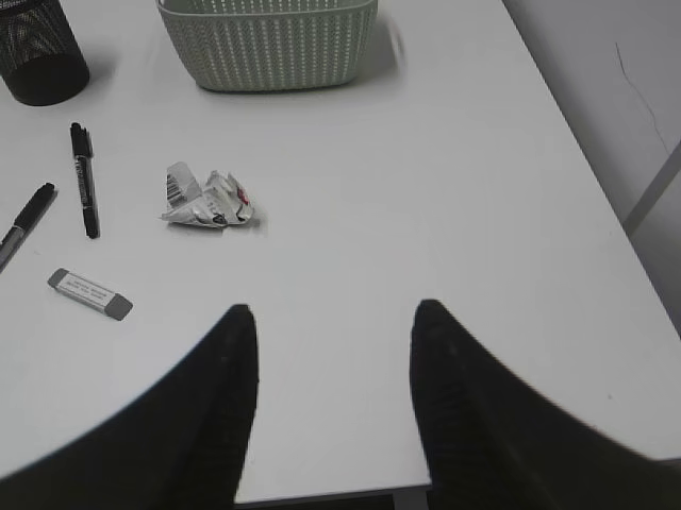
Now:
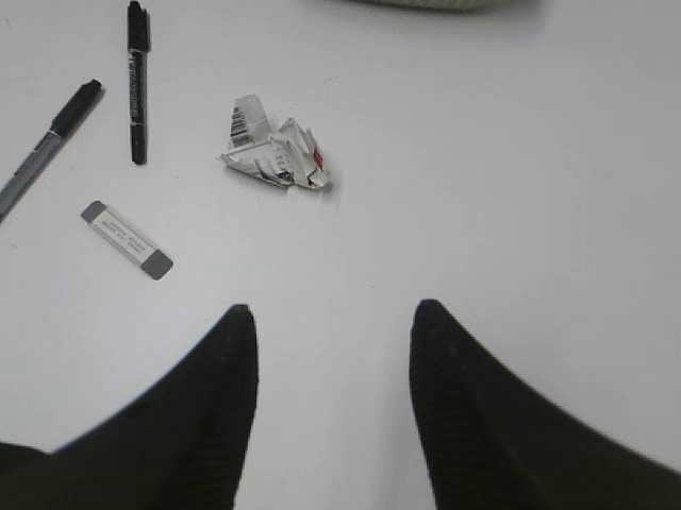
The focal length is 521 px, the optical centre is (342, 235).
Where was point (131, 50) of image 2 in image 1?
[76, 156]
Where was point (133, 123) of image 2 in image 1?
[84, 207]
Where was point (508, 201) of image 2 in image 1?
[403, 203]
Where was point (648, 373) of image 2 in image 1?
[546, 302]
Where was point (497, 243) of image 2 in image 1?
[402, 234]
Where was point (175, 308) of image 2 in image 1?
[138, 339]
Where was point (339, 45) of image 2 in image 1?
[248, 124]
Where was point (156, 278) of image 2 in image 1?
[119, 319]
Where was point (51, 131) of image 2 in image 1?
[15, 225]
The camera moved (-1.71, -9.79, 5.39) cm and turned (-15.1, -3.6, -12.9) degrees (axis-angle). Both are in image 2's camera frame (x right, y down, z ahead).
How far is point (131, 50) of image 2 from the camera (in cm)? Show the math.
In image 1: (76, 156)
Lens distortion: small
Without the rotation = (76, 156) rotated by (15.1, 3.6, 12.9) degrees = (135, -48)
Disparity in y = -48 - 50 = -98 px
Pixels from centre = -48 - 235 = -283 px
Depth = (focal length * move down - pixels from centre * move ahead) / disparity = (521 * (-9.79) - (-283) * 5.39) / (-98) = (-5100.59 - (-1525.37)) / (-98) = -3575.22 / (-98) = 36.5 cm
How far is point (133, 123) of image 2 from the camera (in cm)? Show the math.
In image 1: (84, 207)
Lens distortion: small
Without the rotation = (84, 207) rotated by (15.1, 3.6, 12.9) degrees = (137, 11)
Disparity in y = 11 - 123 = -112 px
Pixels from centre = 11 - 235 = -224 px
Depth = (focal length * move down - pixels from centre * move ahead) / disparity = (521 * (-9.79) - (-224) * 5.39) / (-112) = (-5100.59 - (-1207.36)) / (-112) = -3893.23 / (-112) = 34.8 cm
